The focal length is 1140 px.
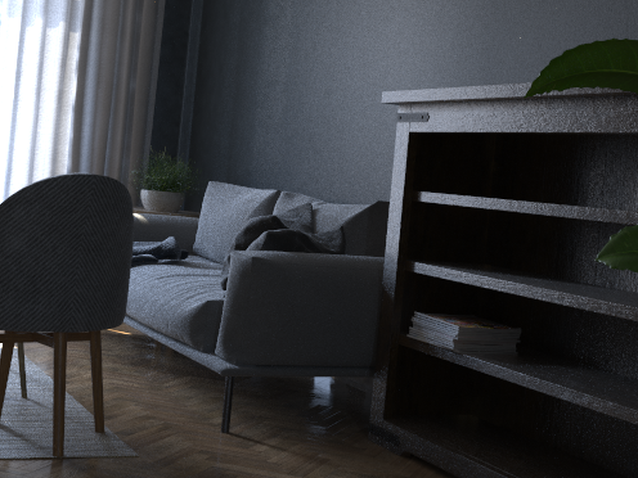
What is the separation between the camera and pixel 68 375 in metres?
4.52

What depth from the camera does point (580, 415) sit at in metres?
3.48

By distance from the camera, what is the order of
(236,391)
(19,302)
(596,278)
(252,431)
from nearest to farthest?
1. (19,302)
2. (596,278)
3. (252,431)
4. (236,391)

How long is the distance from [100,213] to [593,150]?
58.8 inches

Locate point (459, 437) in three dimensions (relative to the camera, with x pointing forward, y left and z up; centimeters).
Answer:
(362, -44, -62)

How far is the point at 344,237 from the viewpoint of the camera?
4.22 m

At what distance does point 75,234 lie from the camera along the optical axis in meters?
3.23

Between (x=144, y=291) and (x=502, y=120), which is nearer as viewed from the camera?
(x=502, y=120)

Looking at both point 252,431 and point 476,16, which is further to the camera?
point 476,16

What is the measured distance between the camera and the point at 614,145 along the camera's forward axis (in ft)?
11.2

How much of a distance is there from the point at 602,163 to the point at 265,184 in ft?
8.79

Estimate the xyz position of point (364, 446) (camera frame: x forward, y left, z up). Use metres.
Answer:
(3.77, -0.15, -0.67)

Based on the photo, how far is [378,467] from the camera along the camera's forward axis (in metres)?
3.52

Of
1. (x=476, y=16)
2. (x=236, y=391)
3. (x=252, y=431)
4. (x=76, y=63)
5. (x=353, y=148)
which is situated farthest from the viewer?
(x=76, y=63)

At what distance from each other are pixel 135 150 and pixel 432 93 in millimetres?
3571

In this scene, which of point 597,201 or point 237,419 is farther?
point 237,419

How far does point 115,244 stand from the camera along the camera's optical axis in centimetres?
336

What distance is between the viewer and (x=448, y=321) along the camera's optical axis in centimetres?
356

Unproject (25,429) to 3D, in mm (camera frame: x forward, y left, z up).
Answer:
(3564, 903, -584)

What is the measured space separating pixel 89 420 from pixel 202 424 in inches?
14.8

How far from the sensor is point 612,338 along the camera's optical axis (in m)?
3.37

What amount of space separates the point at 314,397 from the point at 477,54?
4.85ft

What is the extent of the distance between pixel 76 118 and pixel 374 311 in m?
3.30
